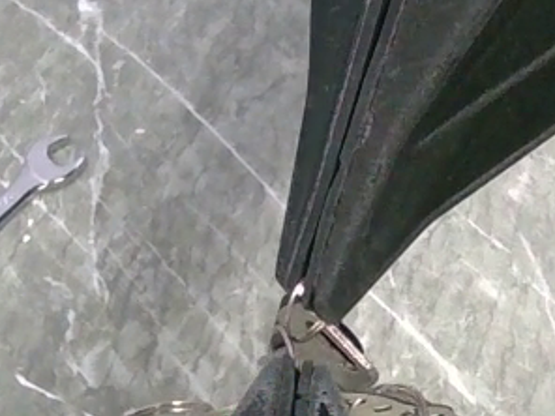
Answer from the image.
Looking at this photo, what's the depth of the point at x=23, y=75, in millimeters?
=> approx. 521mm
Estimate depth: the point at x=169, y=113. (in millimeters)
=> approx. 505mm
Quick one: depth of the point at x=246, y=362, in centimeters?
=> approx. 41.8cm
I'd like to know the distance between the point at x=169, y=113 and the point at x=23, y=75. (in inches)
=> approx. 3.8in
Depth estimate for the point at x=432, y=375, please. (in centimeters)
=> approx. 41.2cm
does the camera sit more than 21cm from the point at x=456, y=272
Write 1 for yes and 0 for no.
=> 1
